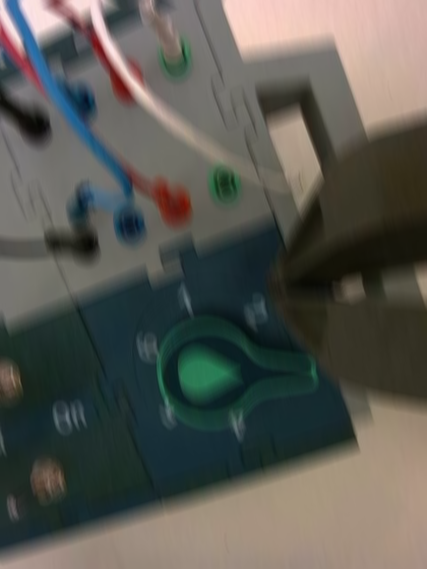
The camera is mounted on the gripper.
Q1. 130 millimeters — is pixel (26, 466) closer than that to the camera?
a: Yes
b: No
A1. b: No

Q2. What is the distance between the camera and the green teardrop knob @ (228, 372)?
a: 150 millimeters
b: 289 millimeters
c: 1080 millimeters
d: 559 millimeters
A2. a: 150 millimeters

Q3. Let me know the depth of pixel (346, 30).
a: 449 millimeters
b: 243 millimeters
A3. b: 243 millimeters

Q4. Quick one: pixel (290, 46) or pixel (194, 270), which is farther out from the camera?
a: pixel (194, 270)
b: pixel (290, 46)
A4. b: pixel (290, 46)

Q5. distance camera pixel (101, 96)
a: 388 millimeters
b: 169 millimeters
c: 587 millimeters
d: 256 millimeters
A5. b: 169 millimeters

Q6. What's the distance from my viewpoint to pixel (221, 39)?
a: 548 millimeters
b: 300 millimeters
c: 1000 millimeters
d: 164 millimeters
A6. d: 164 millimeters

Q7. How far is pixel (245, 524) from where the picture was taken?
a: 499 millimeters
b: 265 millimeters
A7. b: 265 millimeters

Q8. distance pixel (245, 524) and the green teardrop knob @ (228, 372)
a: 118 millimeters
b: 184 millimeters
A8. b: 184 millimeters

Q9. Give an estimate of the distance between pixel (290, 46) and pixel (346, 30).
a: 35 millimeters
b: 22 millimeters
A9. a: 35 millimeters

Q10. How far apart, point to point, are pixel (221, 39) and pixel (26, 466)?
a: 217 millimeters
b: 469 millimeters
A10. a: 217 millimeters

